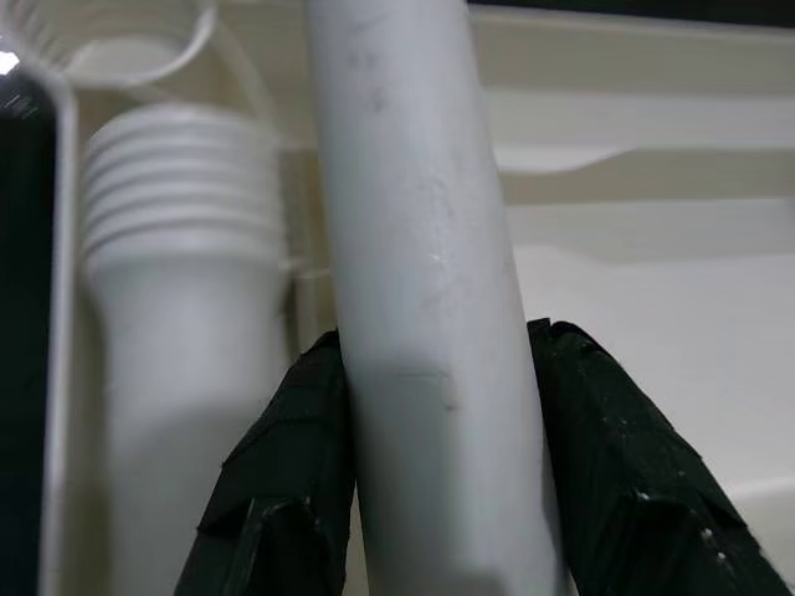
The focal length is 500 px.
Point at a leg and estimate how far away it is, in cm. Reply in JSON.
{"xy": [421, 311], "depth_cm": 7.2}
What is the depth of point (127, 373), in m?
0.094
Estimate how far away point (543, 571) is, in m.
0.068
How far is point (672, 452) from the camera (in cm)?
6.2
